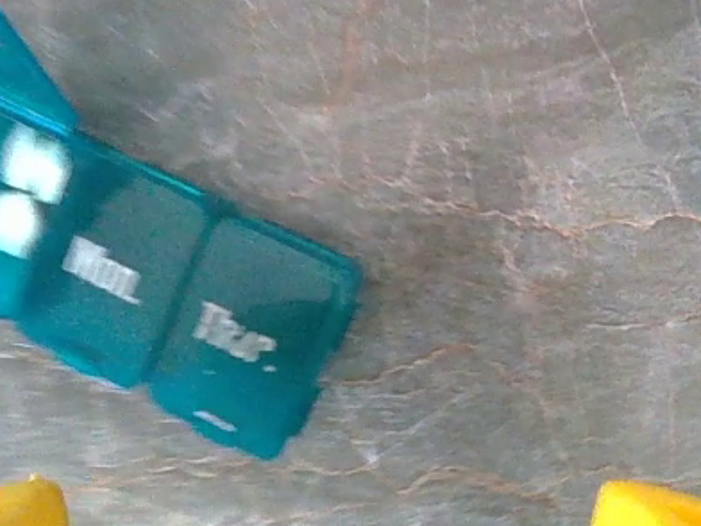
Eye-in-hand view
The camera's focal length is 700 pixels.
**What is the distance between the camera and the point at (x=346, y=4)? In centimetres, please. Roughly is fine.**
14 centimeters

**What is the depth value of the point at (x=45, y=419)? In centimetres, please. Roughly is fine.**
16 centimeters

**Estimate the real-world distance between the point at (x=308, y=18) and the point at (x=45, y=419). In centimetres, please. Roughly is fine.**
11 centimeters

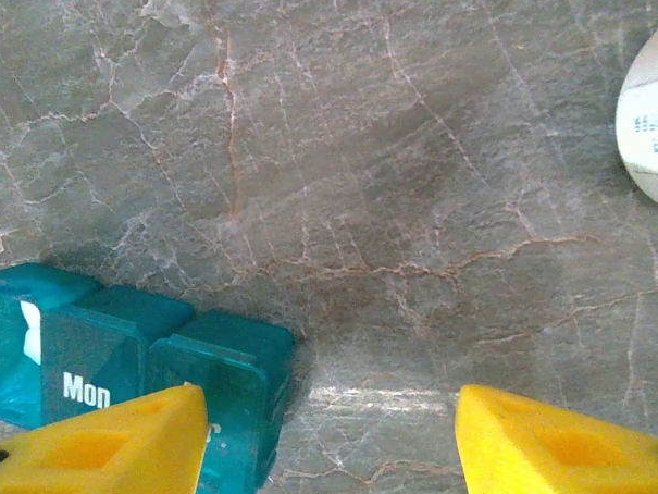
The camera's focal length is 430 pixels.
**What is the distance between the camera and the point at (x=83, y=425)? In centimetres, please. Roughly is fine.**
7 centimeters

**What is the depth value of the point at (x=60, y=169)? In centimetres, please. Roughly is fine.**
12 centimeters

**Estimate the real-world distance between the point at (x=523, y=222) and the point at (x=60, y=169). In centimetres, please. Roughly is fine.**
12 centimeters

